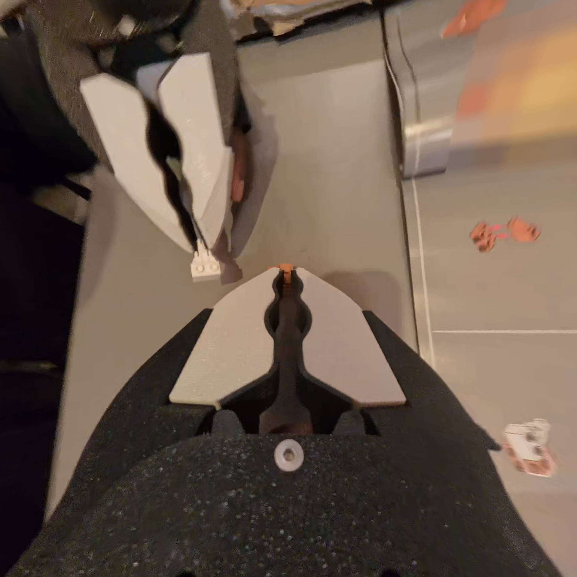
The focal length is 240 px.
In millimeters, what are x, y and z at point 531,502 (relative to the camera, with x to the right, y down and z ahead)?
(99, 88, 99)

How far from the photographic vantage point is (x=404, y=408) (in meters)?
0.06

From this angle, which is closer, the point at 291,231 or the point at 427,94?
the point at 427,94

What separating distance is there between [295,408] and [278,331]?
4.7 cm

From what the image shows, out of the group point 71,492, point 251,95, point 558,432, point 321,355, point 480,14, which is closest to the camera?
point 71,492

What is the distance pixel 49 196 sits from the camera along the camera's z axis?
596mm

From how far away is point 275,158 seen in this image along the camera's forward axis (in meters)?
0.19

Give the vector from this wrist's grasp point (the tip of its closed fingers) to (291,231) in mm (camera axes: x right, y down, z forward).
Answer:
(2, -31, 28)

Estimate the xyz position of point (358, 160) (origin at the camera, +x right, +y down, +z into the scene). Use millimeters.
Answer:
(49, -89, 167)

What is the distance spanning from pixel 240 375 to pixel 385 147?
171 millimetres

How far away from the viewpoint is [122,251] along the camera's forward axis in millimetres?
228

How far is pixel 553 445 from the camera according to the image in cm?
10.1

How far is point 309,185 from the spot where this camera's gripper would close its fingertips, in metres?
0.07

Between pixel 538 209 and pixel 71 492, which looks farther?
pixel 538 209

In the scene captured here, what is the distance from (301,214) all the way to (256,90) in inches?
5.52

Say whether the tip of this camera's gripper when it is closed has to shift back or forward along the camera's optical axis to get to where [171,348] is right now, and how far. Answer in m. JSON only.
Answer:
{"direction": "back", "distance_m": 0.066}

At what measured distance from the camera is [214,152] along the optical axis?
126 mm

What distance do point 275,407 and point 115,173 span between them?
0.16m

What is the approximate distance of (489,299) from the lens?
0.12m

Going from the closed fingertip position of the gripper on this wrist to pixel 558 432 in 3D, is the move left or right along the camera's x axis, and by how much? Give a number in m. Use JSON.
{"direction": "right", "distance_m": 0.113}

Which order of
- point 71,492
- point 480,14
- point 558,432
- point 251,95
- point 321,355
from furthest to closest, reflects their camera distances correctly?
point 251,95, point 480,14, point 558,432, point 321,355, point 71,492

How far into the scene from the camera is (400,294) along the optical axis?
138 millimetres

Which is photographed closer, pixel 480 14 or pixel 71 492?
pixel 71 492

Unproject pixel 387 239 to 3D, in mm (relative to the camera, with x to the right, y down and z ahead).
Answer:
(60, -30, 147)

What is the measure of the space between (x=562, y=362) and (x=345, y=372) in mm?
108

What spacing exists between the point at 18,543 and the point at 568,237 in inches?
15.16

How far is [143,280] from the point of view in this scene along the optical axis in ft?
0.69
